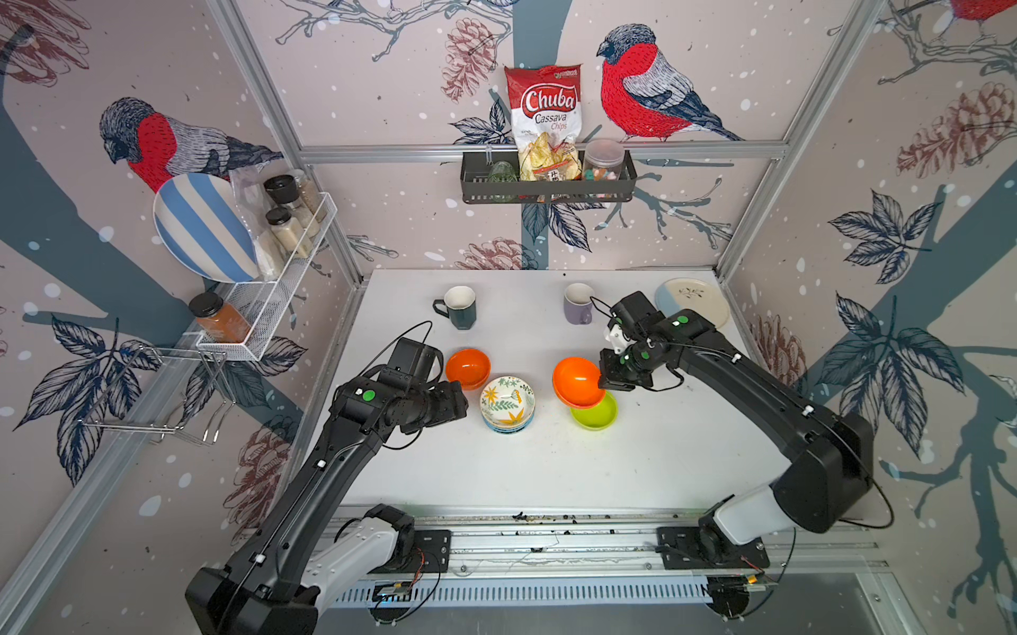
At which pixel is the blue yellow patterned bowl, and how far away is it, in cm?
(519, 428), 84.3 cm
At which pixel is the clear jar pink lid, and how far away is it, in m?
(604, 159), 0.829 m
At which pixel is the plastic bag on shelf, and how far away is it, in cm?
(250, 183), 72.3 cm
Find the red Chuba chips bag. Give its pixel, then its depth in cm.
(545, 100), 80.4 cm
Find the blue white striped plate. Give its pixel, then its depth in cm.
(200, 217), 68.0 cm
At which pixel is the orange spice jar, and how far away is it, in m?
(217, 321), 0.620 m
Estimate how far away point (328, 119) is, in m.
0.90
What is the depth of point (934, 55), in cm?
62.7
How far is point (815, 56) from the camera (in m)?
0.81
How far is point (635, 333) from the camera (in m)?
0.66
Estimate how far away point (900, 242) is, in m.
0.69
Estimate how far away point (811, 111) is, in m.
0.86
